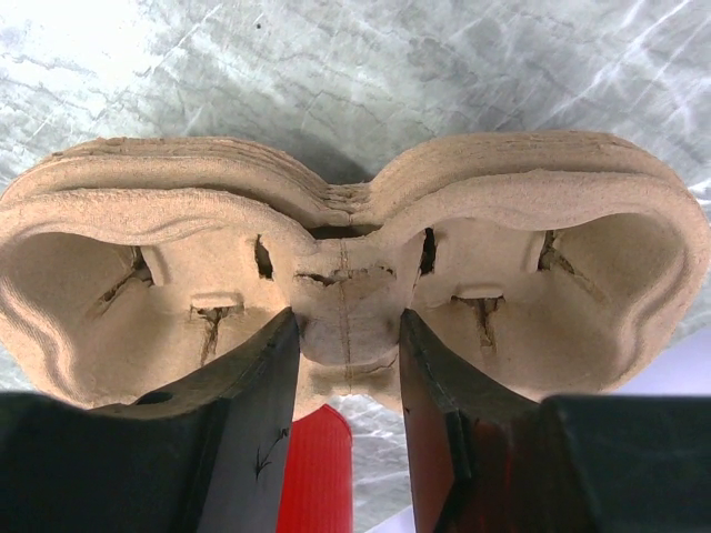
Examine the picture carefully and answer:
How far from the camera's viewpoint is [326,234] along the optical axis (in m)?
0.124

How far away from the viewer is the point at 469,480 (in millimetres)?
57

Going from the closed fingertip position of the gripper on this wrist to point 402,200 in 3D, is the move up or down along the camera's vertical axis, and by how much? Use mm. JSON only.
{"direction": "up", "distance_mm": 36}

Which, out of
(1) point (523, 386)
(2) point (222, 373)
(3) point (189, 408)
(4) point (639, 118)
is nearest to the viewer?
(3) point (189, 408)

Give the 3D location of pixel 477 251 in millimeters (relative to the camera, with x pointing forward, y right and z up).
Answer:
(150, 39, 4)

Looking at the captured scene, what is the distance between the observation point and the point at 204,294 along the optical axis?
0.523 ft

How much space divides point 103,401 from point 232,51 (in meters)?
0.129

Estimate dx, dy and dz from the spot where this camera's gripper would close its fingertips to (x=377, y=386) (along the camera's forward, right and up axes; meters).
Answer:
(0.004, 0.010, -0.025)

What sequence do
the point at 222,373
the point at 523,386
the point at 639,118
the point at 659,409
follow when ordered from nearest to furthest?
the point at 659,409, the point at 222,373, the point at 523,386, the point at 639,118

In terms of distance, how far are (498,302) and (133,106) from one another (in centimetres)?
15.7

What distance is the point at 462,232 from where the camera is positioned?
14.3 cm

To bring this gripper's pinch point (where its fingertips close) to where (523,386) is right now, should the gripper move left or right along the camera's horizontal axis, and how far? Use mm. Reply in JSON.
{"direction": "right", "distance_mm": 60}

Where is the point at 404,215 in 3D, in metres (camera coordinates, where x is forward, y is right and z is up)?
(0.113, 0.011, 0.012)

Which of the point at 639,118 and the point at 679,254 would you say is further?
the point at 639,118

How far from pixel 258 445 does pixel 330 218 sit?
61 millimetres

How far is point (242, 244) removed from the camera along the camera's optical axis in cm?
14.5

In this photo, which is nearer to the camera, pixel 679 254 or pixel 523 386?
pixel 679 254

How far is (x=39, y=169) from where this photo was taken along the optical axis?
113 millimetres

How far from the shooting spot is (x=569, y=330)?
151 millimetres

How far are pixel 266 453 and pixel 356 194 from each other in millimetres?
75

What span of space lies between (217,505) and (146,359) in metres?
0.099

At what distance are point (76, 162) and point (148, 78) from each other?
0.206 ft

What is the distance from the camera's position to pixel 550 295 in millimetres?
157

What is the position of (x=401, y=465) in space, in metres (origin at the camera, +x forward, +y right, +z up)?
(0.311, 0.027, -0.144)

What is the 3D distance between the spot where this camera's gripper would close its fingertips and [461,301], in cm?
4.6

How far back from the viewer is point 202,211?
107 mm

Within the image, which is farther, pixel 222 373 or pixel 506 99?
pixel 506 99
